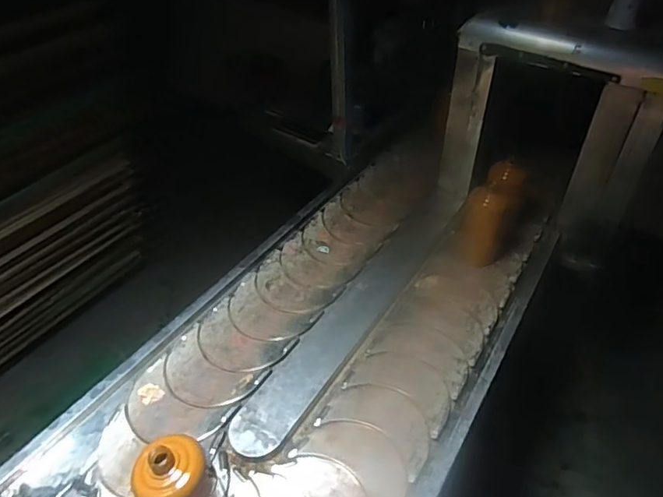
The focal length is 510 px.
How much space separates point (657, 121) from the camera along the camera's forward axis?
88.5 cm

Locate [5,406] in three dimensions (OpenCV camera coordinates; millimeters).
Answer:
(-977, 472, 1694)

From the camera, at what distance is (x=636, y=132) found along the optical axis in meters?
0.924

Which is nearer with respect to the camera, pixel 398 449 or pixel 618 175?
pixel 398 449

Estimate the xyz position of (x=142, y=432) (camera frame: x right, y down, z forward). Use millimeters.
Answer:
(-286, 280, 840)

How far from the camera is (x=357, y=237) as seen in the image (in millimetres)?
1162

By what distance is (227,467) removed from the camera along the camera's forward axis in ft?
2.608

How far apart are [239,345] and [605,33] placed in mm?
885

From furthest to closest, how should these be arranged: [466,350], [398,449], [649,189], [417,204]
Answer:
[649,189], [417,204], [466,350], [398,449]

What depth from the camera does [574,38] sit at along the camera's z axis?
35.84 inches

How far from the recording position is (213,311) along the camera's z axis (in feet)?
3.307

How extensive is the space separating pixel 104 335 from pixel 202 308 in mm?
1056

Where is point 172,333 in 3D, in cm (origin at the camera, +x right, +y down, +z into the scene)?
(-28.1, 15.1, 96.7)

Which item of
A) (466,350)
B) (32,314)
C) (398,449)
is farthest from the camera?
(32,314)

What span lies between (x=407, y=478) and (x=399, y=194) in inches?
26.72

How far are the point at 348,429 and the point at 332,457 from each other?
0.052 m

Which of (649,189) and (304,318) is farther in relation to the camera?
(649,189)

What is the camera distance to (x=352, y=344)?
0.939 m

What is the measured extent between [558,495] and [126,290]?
1.549m

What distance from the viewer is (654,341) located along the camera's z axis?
1.420 metres

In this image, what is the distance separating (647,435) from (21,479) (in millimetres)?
1486

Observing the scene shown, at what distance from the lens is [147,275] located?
77.61 inches

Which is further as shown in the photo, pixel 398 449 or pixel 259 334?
pixel 259 334
